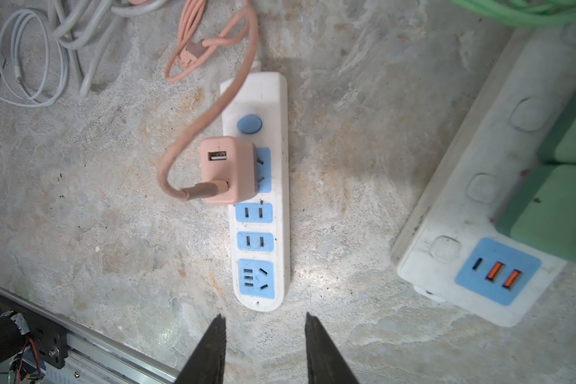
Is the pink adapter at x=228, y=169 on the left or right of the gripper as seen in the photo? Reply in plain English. The pink adapter at x=228, y=169 lies to the gripper's left.
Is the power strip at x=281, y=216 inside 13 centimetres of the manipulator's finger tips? Yes.
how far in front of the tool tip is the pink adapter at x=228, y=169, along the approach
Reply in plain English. Counting only the direction the gripper points, the pink adapter at x=228, y=169 is ahead of the jaw tips by 7.0 centimetres.
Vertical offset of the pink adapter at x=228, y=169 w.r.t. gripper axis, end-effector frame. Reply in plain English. Relative to where the jaws point in the wrist view, the pink adapter at x=228, y=169 is 4.5 centimetres up.
